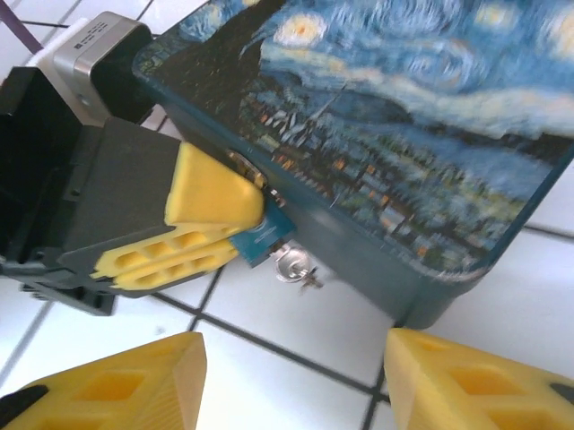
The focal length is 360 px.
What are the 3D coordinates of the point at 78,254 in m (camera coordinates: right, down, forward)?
(-0.069, 0.012, 0.117)

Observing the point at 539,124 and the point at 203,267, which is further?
the point at 203,267

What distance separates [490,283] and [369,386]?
0.07 meters

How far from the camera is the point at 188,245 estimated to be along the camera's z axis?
0.13 metres

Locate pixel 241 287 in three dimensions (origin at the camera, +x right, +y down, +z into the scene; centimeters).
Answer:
(-2.5, 3.8, 19.9)

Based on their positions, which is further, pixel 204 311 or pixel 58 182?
pixel 204 311

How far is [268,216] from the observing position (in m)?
0.14

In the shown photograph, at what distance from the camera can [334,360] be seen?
0.17m

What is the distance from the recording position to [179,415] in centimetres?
7.4

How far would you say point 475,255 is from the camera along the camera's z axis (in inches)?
3.80

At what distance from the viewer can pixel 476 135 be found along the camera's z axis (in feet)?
0.37

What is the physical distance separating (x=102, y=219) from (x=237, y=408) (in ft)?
0.37

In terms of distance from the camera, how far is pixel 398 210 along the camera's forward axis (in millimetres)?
106

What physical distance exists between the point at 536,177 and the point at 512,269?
0.08 metres

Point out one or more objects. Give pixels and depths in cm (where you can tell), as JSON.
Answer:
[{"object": "small silvery key", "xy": [295, 265]}, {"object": "blue painted tin box", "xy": [421, 117], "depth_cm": 12.0}, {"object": "padlock", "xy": [266, 238], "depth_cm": 14.0}]

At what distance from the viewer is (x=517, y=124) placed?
0.11 meters

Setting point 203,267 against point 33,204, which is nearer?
point 33,204

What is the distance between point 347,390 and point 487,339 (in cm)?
6.7
